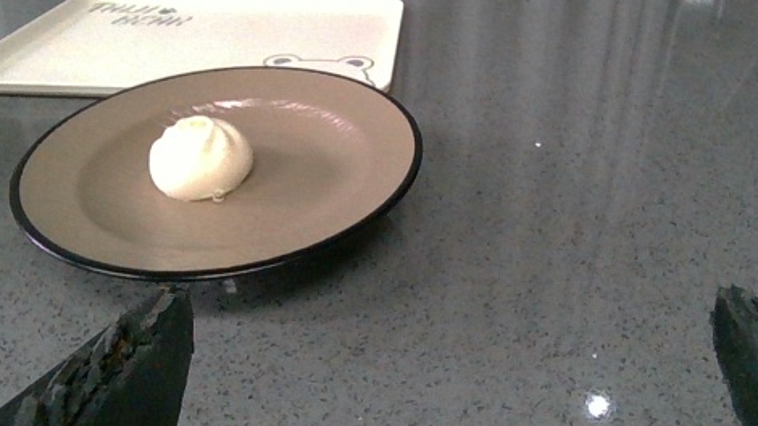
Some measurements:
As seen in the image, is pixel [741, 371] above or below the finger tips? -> In the image, pixel [741, 371] is below the finger tips.
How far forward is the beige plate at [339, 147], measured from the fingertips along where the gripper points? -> Approx. 279 millimeters.
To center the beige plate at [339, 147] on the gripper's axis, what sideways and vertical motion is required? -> Move 37 millimeters to the left and 127 millimeters down.
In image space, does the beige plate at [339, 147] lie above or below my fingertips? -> The beige plate at [339, 147] appears above the fingertips in the image.
